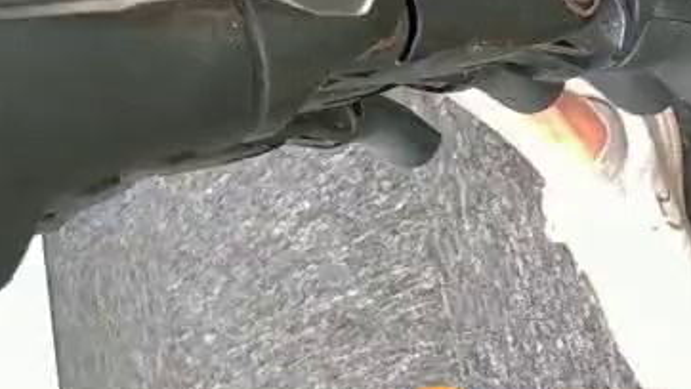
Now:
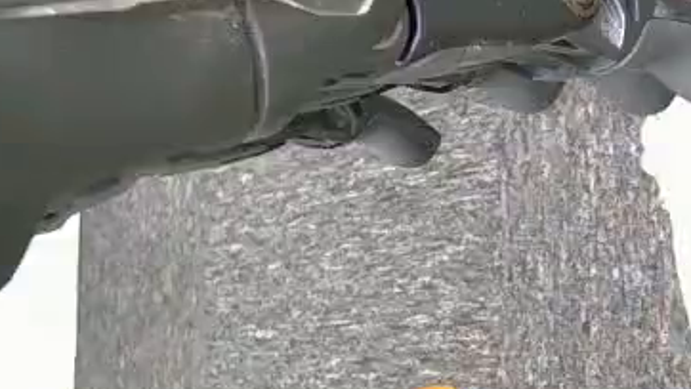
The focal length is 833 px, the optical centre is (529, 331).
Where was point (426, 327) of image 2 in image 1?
out of view
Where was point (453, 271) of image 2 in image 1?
[414, 379]
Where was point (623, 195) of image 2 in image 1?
[550, 271]
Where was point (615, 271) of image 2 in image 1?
[559, 342]
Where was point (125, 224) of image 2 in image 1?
out of view
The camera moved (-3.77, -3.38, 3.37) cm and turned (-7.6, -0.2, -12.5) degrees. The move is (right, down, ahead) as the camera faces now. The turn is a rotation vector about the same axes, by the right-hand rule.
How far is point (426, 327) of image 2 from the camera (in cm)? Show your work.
Match in image 1: out of view, so can't triangulate
Depth ≈ 90.0 cm
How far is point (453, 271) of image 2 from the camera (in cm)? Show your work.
Match in image 1: (414, 379)
Lens distortion: small
With the camera's turn undone = (414, 379) rotated by (7.6, 0.2, 12.5) degrees = (421, 243)
Disparity in x = 421 - 453 = -32 px
Pixels from centre = 421 - 529 = -108 px
Depth = (focal length · move right - pixels from centre · move ahead) / disparity = (833 · (-3.77) - (-108) · 3.37) / (-32) = (-3140.41 - (-363.96)) / (-32) = -2776.45 / (-32) = 86.8 cm
